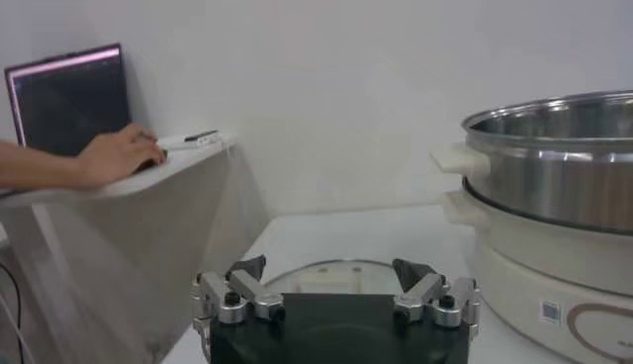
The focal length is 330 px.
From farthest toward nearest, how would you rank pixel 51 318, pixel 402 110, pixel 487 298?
pixel 51 318, pixel 402 110, pixel 487 298

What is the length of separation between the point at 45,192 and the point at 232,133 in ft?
1.316

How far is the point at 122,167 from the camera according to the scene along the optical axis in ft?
1.599

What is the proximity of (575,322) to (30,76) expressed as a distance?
3.860 ft

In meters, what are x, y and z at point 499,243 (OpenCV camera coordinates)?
(0.191, 0.059, 0.337)

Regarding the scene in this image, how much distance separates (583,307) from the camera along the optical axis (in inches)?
11.11

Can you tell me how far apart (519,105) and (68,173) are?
618 millimetres

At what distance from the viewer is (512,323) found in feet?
1.141

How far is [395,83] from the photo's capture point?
0.657m

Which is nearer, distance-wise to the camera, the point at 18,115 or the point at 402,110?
the point at 402,110

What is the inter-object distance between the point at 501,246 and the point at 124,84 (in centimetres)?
84.7

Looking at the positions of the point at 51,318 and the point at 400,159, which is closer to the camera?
the point at 400,159

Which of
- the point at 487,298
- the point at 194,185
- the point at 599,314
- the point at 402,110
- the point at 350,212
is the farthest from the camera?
the point at 194,185

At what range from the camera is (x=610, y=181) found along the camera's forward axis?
0.774ft

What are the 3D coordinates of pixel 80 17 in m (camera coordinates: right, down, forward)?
(-0.568, -0.409, 0.778)

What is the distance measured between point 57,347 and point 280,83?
1.198m

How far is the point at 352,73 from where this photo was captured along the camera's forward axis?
671 mm

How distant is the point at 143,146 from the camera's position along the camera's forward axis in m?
0.519

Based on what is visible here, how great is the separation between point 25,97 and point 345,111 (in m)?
0.832

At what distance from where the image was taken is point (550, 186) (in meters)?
0.270

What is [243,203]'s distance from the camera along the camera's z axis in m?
0.813

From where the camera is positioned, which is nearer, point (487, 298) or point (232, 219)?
point (487, 298)

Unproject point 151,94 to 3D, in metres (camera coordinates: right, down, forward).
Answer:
(-0.404, -0.227, 0.795)
